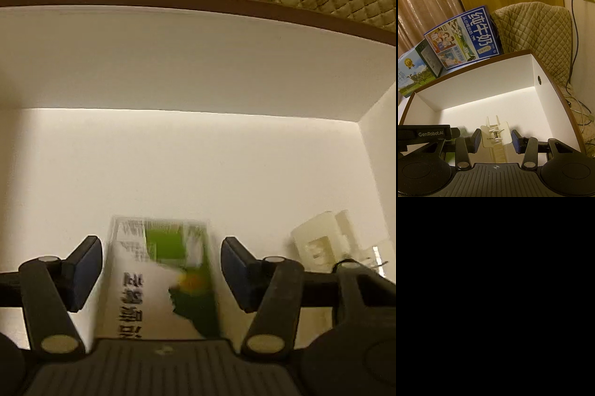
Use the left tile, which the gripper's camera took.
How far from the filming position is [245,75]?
0.24 metres

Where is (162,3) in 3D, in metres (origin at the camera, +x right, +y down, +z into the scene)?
(-0.018, -0.107, 0.173)

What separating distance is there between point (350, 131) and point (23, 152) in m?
0.29

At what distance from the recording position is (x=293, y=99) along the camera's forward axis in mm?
272

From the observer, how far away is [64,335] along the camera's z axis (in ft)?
0.21

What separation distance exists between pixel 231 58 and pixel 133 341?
0.20 m

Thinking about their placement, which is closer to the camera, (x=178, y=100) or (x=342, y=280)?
(x=342, y=280)

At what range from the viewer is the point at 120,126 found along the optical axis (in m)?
0.26

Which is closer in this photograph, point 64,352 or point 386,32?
point 64,352

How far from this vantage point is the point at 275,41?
0.21 m

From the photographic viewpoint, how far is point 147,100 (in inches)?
10.11

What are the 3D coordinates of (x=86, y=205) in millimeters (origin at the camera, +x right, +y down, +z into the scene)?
(-76, 6, 234)

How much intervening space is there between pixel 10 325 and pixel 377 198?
1.004 feet

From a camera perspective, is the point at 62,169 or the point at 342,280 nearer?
the point at 342,280

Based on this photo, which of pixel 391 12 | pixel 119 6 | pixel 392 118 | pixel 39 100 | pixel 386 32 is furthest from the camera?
pixel 391 12

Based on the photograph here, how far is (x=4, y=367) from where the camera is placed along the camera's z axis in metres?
0.05

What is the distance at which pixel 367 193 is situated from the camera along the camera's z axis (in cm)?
29.1

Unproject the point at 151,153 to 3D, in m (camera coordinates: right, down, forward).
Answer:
(-0.034, -0.033, 0.258)

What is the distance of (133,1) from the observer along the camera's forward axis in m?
0.17

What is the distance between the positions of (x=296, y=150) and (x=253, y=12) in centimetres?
13.3

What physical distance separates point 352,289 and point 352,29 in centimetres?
19.1

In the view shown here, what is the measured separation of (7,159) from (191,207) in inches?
5.50

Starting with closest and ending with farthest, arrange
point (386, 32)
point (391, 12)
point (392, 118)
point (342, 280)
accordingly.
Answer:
1. point (342, 280)
2. point (386, 32)
3. point (392, 118)
4. point (391, 12)
